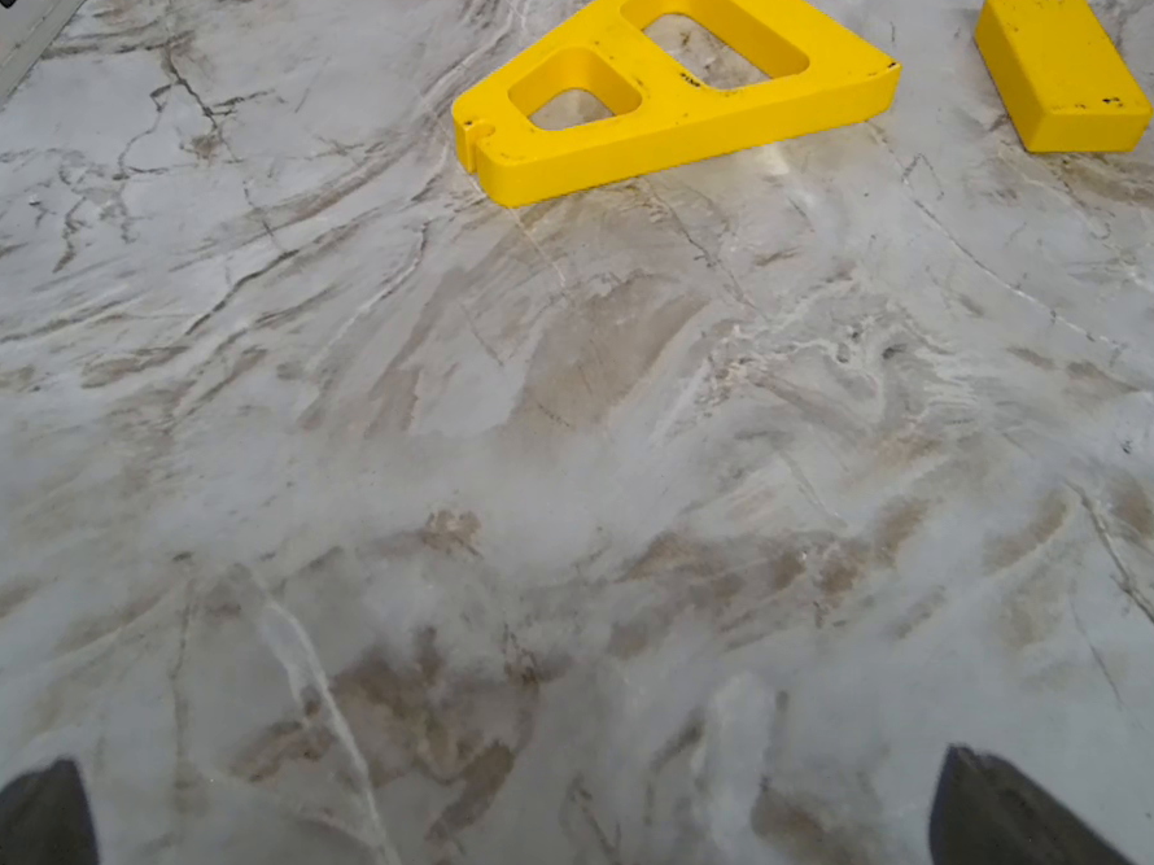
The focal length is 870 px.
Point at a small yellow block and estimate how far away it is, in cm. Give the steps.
Location: (1075, 100)
Edges: (1005, 103), (1113, 46)
Size in the image = √((1113 - 1005)² + (103 - 46)²) = 122 px
Physical size ≈ 3.6 cm
Distance = focal length × physical size / size in the image = 870 × 3.6 / 122 = 25.7 cm
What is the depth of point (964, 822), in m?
0.089
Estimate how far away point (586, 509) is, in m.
0.196
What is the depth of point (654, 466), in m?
0.202
